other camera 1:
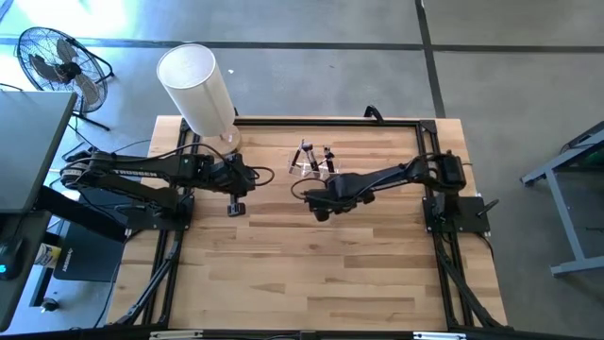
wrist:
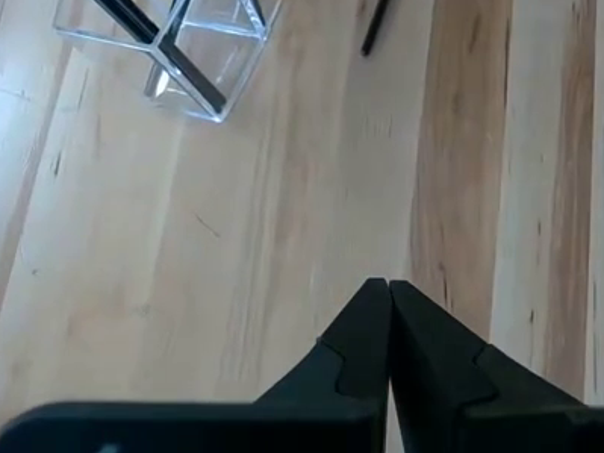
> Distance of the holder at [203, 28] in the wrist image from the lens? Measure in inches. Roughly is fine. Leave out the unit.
12
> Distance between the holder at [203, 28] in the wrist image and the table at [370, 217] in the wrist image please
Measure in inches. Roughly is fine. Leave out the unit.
6
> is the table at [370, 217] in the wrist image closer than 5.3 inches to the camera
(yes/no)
no
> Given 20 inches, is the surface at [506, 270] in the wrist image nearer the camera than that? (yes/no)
yes
